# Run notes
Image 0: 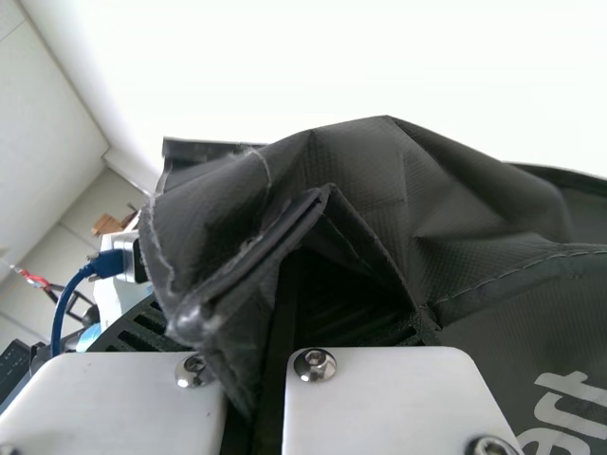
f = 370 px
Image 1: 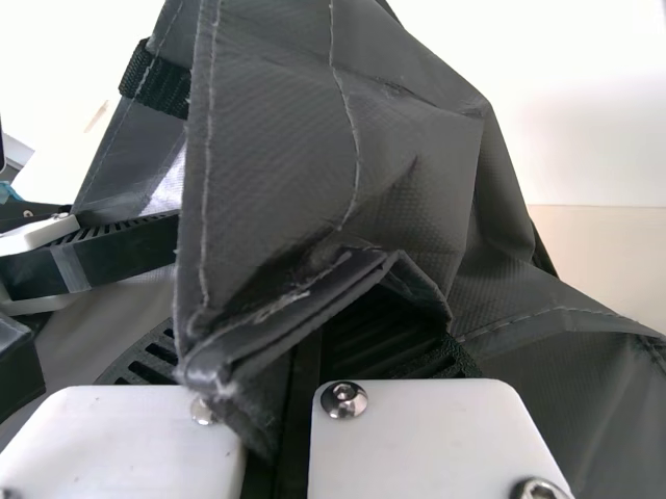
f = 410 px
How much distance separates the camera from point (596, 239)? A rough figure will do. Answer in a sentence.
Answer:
The camera is 37 cm from point (596, 239).
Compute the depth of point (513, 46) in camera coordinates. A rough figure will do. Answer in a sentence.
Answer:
I'd estimate 28 cm.
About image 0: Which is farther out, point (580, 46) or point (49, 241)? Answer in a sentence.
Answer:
Point (49, 241) sits farther back.
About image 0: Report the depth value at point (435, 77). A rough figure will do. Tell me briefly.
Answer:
Maybe 51 cm.
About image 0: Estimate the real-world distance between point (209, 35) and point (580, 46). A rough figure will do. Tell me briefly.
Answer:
Roughly 68 cm in a straight line.
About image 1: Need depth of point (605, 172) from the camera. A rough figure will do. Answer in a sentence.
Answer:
It's roughly 34 cm from the lens.
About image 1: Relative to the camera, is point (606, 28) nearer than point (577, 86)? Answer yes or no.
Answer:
yes
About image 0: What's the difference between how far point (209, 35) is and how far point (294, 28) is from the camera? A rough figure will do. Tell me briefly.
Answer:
By about 16 cm.
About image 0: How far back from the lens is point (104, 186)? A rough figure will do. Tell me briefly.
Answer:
Estimated at 277 cm.
